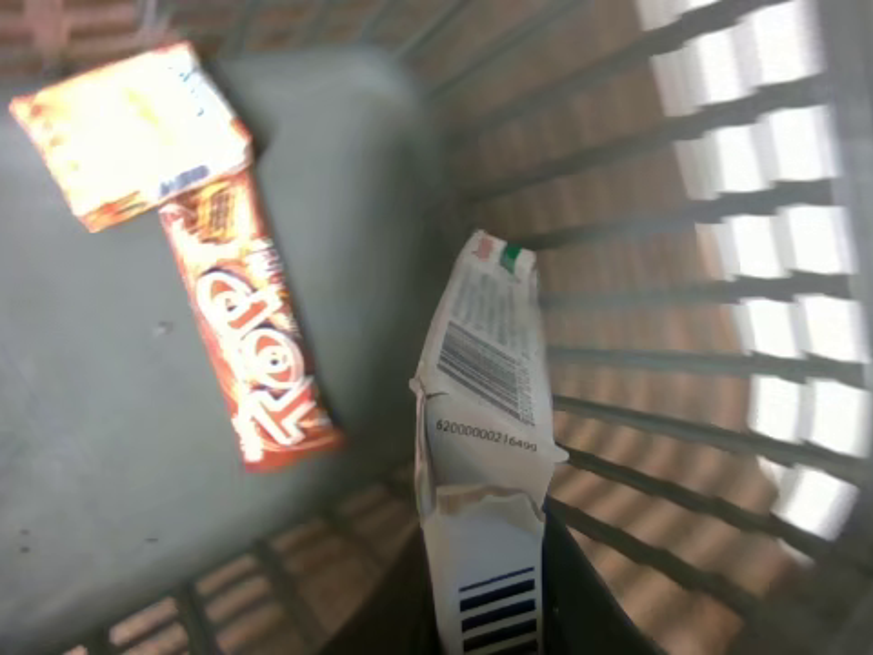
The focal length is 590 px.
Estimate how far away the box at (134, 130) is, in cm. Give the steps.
Real size ≈ 7.3 cm
Opposite edges: (50, 168), (218, 94)
Apparent size = √((218 - 50)² + (168 - 94)²) = 184 px
Distance = focal length · real size / apparent size = 590 · 7.3 / 184 = 23.4 cm
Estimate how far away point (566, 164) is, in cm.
29.8
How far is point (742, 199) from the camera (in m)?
0.241
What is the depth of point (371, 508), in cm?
30.3
